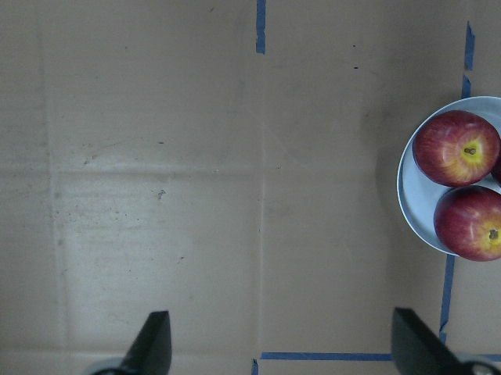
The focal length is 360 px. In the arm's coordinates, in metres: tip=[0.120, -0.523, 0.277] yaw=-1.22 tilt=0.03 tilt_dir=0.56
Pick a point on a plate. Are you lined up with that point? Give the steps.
Plate: at (419, 194)
Going straight down, the gripper lands at: (264, 217)
Gap right in the picture ≈ 0.180 m
Gap up in the picture ≈ 0.024 m
Picture right, in the arm's axes = (cos(yaw), sin(yaw)) = (cos(-1.22), sin(-1.22)) = (0.344, -0.939)
Picture up, in the arm's axes = (-sin(yaw), cos(yaw)) = (0.939, 0.344)
Move = gap right × picture right + gap up × picture up = 0.180 × (0.344, -0.939) + 0.024 × (0.939, 0.344) = (0.084, -0.161) m
Target = tip + move = (0.120, -0.523) + (0.084, -0.161) = (0.204, -0.684) m
Length of the move = √(0.084² + (-0.161)²) = 0.182 m
Lined up (within 0.02 m)? 0.182 ≥ 0.02, so no
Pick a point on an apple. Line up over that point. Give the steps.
Apple: at (456, 146)
Going straight down, the gripper lands at: (264, 217)
Gap right in the picture ≈ 0.187 m
Gap up in the picture ≈ 0.077 m
Picture right, in the arm's axes = (cos(yaw), sin(yaw)) = (cos(-1.22), sin(-1.22)) = (0.344, -0.939)
Picture up, in the arm's axes = (-sin(yaw), cos(yaw)) = (0.939, 0.344)
Move = gap right × picture right + gap up × picture up = 0.187 × (0.344, -0.939) + 0.077 × (0.939, 0.344) = (0.137, -0.149) m
Target = tip + move = (0.120, -0.523) + (0.137, -0.149) = (0.257, -0.672) m
Length of the move = √(0.137² + (-0.149)²) = 0.202 m
Lined up before the move (within 0.02 m)? 0.202 ≥ 0.02, so no
